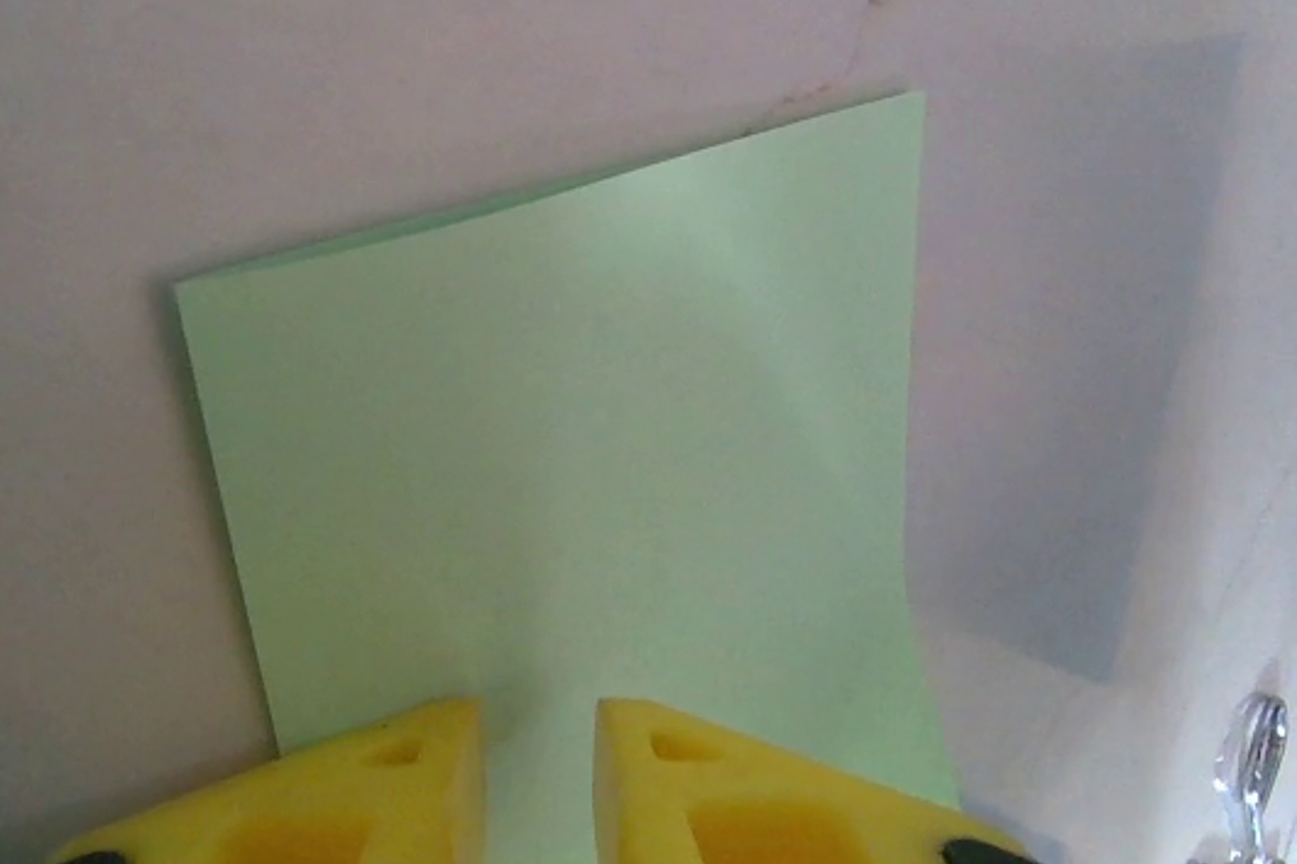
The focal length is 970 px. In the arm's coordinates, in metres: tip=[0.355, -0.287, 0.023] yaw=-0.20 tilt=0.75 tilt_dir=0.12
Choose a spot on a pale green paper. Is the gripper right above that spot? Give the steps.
Pale green paper: pixel (559, 451)
Where the gripper would land: (507, 732)
Error right in the image ≈ 0.007 m
Error up in the image ≈ 0.028 m
Image right, in the arm's axes = (cos(yaw), sin(yaw)) = (cos(-0.20), sin(-0.20)) = (0.980, -0.199)
Image up, in the arm's axes = (-sin(yaw), cos(yaw)) = (0.199, 0.980)
Move = error right * image right + error up * image up = 0.007 * (0.980, -0.199) + 0.028 * (0.199, 0.980) = (0.012, 0.026) m
Target = tip + move = (0.355, -0.287) + (0.012, 0.026) = (0.367, -0.261) m
Length of the move = sqrt(0.012^2 + 0.026^2) = 0.029 m
Lined up (within 0.02 m)? 0.029 >= 0.02, so no
